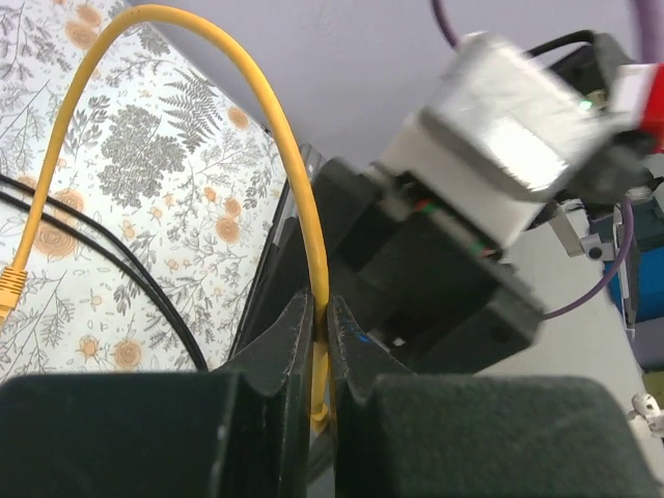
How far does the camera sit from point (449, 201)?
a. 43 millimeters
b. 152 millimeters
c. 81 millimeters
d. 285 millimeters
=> b.
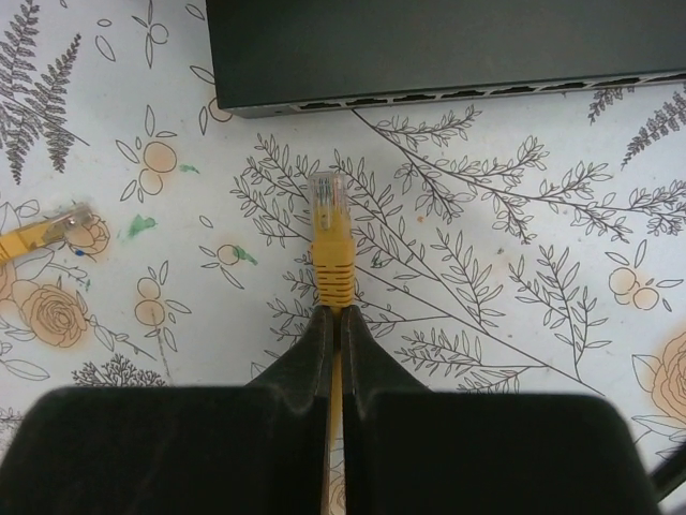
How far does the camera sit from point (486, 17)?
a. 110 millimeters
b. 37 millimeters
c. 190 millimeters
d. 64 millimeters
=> a.
